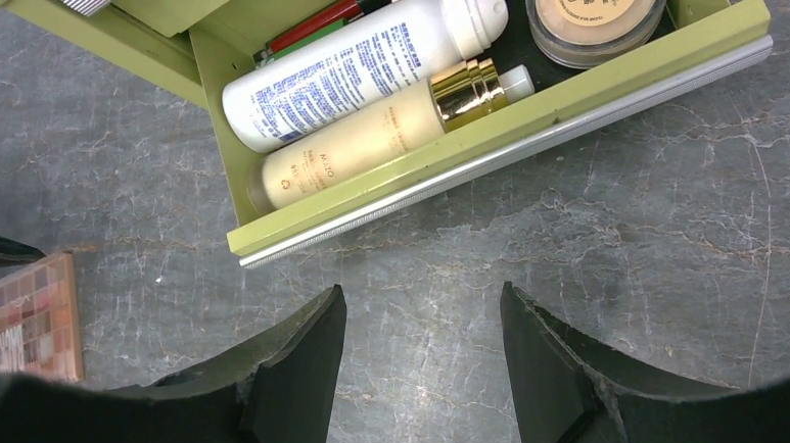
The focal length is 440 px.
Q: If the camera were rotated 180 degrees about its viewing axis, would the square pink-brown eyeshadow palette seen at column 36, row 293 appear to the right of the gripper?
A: Yes.
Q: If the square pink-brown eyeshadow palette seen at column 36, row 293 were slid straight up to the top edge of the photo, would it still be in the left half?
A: Yes.
